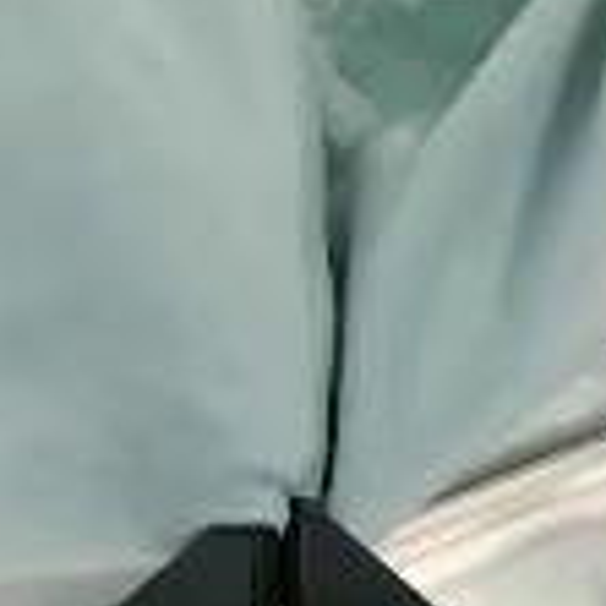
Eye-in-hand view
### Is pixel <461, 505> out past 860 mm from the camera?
no

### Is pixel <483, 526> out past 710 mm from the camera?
no

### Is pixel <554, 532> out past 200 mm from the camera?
yes

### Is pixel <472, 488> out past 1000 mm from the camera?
no

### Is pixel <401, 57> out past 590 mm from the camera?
no

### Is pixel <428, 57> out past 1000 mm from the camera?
no

